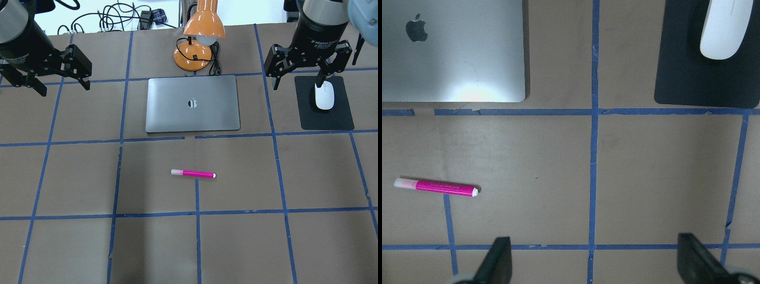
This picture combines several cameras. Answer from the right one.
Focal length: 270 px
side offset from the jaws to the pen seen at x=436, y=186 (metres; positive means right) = -0.24
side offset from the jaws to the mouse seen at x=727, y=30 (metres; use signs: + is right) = +0.21
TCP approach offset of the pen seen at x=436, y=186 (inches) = 11
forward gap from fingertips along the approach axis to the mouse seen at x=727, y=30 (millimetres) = 243
